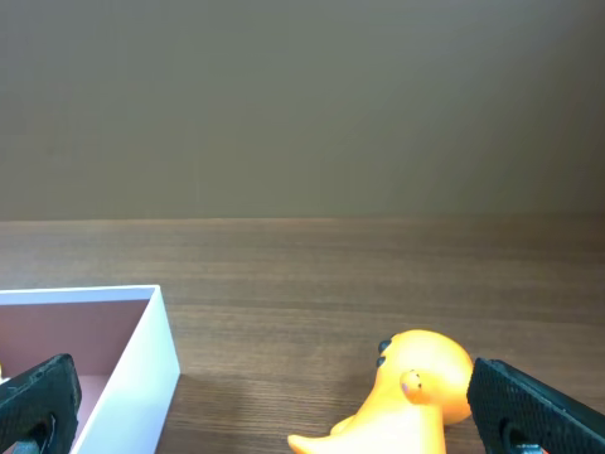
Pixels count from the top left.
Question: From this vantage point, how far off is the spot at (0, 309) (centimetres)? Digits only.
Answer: 31

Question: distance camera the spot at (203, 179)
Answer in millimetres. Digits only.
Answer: 632

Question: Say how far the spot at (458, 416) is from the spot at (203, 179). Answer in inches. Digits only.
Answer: 19

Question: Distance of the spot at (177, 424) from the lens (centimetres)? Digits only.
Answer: 30

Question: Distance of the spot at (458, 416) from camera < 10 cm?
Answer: no

